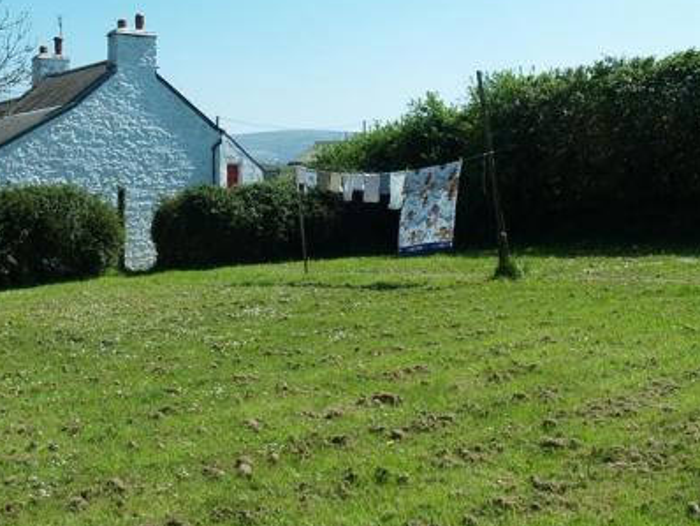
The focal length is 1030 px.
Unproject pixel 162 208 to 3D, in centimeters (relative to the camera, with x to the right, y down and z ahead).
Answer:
(-508, -147, 2747)

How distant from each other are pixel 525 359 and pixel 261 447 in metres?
3.76

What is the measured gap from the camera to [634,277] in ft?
55.8

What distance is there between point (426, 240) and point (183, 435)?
46.0ft

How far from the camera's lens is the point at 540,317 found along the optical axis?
13226 mm

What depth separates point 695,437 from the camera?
7.38m

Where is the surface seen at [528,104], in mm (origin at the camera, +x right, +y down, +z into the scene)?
(4646, -4155, 27203)

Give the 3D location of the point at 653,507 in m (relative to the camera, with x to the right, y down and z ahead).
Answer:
(1.70, 1.38, 6.06)

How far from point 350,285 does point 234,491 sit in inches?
482

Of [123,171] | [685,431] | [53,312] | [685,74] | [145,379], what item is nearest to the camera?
[685,431]

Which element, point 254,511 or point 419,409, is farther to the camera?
point 419,409

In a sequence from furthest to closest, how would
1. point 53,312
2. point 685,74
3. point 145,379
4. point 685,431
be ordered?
point 685,74
point 53,312
point 145,379
point 685,431

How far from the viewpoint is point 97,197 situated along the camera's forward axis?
86.5 feet

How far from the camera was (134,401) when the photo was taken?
9.17 m

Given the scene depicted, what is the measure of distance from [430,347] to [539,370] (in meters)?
1.77

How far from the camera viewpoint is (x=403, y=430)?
787 cm

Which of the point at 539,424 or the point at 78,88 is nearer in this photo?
the point at 539,424

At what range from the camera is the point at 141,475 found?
22.6 ft

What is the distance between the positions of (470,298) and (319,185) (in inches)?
389

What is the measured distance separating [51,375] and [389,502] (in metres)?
5.63

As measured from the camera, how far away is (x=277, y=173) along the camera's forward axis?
3391 cm

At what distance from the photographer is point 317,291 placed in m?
18.2

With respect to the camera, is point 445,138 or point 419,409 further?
point 445,138
